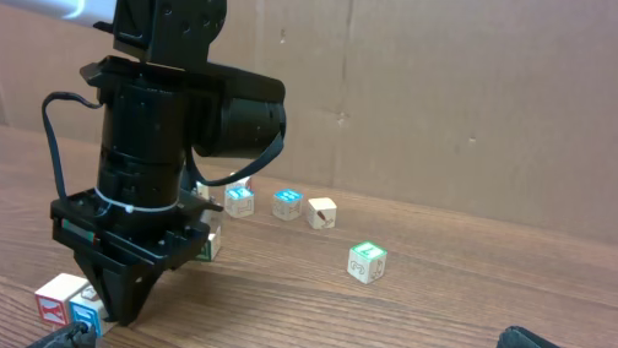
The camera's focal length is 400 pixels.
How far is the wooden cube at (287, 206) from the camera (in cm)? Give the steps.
Physical size ~ 4.2 cm
Edge pixels: (287, 189), (287, 219)
Apparent size = 219 - 189 = 30 px
Distance from the camera = focal length * physical size / apparent size = 400 * 4.2 / 30 = 56.0 cm
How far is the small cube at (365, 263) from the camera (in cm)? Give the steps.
Physical size ~ 3.9 cm
Edge pixels: (358, 278), (374, 245)
Apparent size = sqrt((374 - 358)**2 + (278 - 245)**2) = 37 px
Distance from the camera = focal length * physical size / apparent size = 400 * 3.9 / 37 = 42.2 cm
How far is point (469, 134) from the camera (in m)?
0.558
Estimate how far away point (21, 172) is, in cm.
63.2
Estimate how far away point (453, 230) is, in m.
0.547
